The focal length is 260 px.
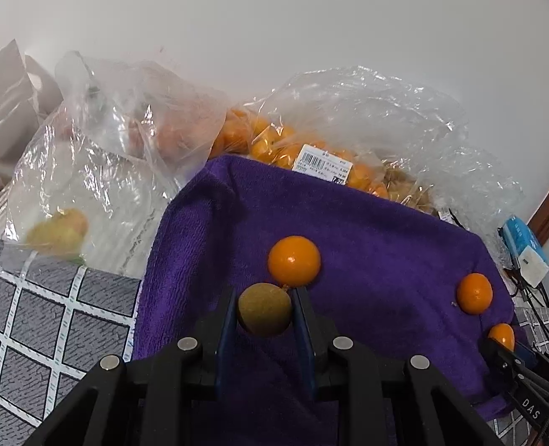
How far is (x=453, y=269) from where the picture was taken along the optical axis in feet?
0.784

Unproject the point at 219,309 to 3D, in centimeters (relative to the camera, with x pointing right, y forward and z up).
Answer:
(-2.2, 9.7, -3.4)

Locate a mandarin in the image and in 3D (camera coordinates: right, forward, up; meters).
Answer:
(474, 293), at (0.190, 0.183, -0.065)

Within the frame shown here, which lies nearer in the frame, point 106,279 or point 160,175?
point 106,279

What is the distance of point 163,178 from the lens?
0.188 metres

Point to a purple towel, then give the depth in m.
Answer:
(373, 240), 0.232 m

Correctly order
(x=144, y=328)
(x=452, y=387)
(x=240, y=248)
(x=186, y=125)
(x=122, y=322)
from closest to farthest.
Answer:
(x=452, y=387), (x=144, y=328), (x=122, y=322), (x=240, y=248), (x=186, y=125)

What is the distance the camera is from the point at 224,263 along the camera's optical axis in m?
0.160

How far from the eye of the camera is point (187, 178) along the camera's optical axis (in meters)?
0.184

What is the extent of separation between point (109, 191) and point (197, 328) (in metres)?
0.142

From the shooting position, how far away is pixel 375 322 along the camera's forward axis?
0.166m

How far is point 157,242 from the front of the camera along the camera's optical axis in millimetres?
125

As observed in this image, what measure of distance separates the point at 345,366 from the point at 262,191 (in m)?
0.160

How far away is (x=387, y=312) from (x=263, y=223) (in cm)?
12.0

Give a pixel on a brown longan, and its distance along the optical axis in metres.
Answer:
(264, 309), 0.102 metres

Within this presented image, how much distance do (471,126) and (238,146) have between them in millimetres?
379

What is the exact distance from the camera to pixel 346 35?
260mm

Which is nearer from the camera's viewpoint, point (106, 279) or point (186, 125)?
point (106, 279)

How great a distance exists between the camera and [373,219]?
0.233 meters

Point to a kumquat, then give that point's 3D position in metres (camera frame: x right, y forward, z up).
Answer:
(294,261), at (0.012, 0.156, -0.023)

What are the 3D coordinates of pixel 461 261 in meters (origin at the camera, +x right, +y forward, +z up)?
(0.224, 0.247, -0.044)
